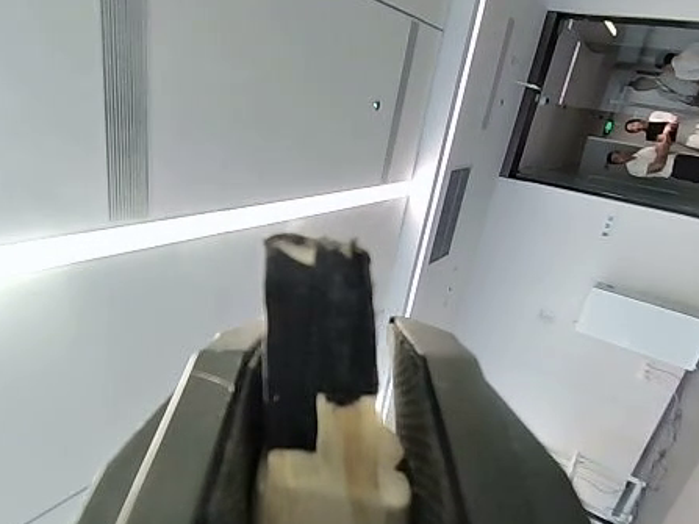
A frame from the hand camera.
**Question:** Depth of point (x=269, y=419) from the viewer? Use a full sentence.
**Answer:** Point (x=269, y=419) sits 7.1 centimeters from the camera.

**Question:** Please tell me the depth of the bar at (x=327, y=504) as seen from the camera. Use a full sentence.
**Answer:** In camera coordinates, the bar at (x=327, y=504) has a depth of 6.5 centimeters.

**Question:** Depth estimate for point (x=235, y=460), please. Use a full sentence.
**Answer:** Point (x=235, y=460) has a depth from the camera of 6.0 centimeters.

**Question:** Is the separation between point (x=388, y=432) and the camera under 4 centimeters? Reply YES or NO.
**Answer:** NO.

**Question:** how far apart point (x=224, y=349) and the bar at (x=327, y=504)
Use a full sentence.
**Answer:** The bar at (x=327, y=504) lies at a distance from point (x=224, y=349) of about 2.8 centimeters.

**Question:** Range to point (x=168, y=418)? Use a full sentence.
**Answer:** Point (x=168, y=418) lies at roughly 6.1 centimeters from the camera.

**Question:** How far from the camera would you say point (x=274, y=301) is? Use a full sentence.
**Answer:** From where the picture was taken, point (x=274, y=301) is about 7.5 centimeters away.

